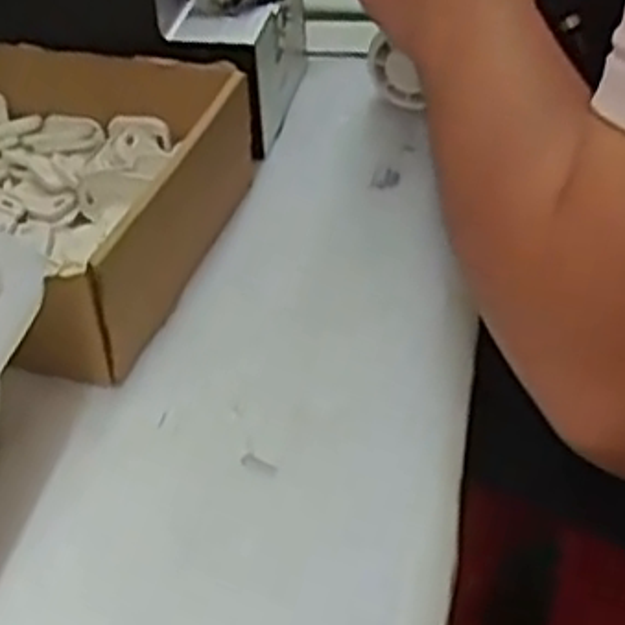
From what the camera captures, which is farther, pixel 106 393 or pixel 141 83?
pixel 141 83

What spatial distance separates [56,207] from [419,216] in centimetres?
20.3

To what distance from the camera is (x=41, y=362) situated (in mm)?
503

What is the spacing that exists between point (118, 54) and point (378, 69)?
170 millimetres

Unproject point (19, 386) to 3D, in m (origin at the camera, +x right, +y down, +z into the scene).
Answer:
(-0.139, 0.035, 0.505)

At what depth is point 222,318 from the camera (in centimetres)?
54.1

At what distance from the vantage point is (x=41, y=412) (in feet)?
1.624

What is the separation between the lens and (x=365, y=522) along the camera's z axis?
44.7cm

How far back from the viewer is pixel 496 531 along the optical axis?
0.945m

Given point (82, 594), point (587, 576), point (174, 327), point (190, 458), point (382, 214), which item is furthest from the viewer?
point (587, 576)

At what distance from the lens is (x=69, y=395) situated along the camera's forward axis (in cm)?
50.4

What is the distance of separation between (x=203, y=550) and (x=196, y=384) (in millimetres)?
93

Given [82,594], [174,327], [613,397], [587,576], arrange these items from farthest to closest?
[587,576]
[174,327]
[82,594]
[613,397]

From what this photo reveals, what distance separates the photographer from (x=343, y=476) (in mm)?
465

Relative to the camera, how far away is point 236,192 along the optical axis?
0.614 meters

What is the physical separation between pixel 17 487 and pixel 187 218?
18.3cm

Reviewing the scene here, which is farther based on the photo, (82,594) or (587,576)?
(587,576)

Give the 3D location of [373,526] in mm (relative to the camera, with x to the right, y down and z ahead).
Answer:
(25, 89, 446)

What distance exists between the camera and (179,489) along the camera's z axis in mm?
459

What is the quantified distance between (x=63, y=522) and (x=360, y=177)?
27.9 cm

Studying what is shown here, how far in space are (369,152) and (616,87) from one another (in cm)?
29.7

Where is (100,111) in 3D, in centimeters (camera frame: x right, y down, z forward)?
(-12.5, -11.8, 63.4)

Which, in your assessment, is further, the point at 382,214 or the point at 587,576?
the point at 587,576
